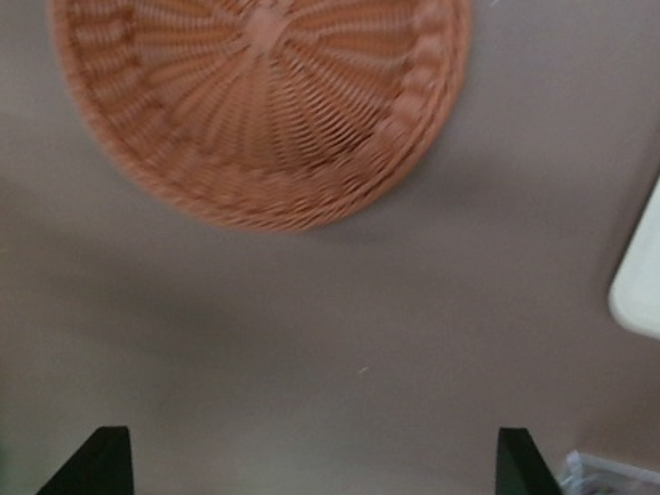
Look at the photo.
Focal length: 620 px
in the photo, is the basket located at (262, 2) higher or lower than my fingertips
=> In the photo, the basket located at (262, 2) appears higher than the fingertips.
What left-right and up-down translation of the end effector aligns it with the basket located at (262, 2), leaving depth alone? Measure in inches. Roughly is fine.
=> Adjust 2 in to the left and 7 in up.
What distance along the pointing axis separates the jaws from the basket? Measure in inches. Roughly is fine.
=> The basket is 13 in ahead.
